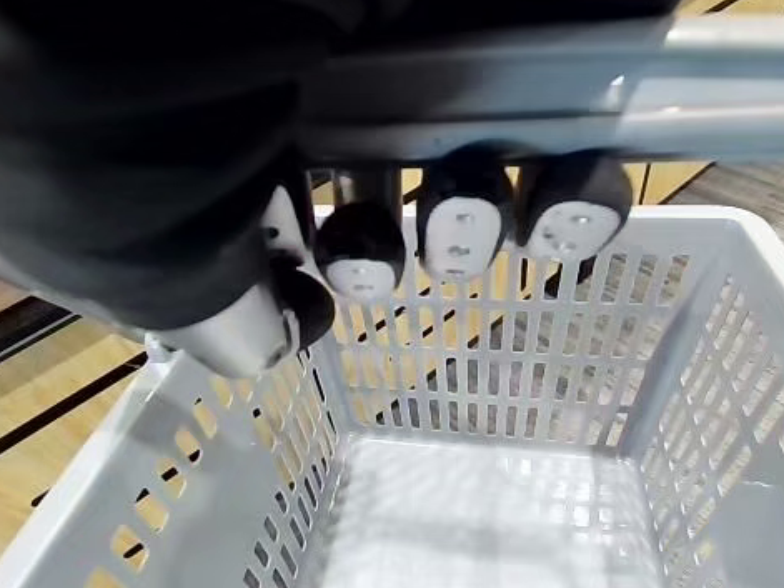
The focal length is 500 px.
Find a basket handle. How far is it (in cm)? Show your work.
Location: (778, 80)
Edge pixels: (600, 25), (602, 148)
Apparent size = √((602 - 600)² + (148 - 25)²) = 123 px
Real size ≈ 1.8 cm
Depth = focal length · real size / apparent size = 500 · 1.8 / 123 = 7.3 cm
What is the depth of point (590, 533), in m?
0.323
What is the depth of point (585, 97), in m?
0.070
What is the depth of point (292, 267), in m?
0.095
